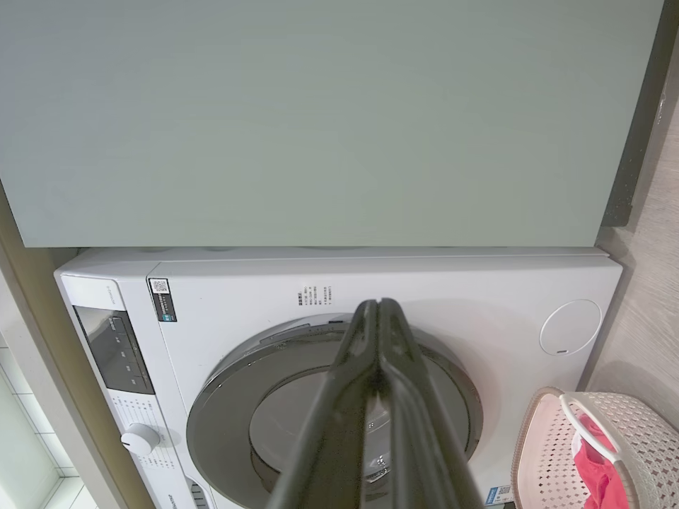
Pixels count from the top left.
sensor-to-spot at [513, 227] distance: 0.493 metres
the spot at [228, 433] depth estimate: 0.564 metres
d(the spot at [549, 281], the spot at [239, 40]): 0.534 metres
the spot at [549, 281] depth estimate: 0.515 metres
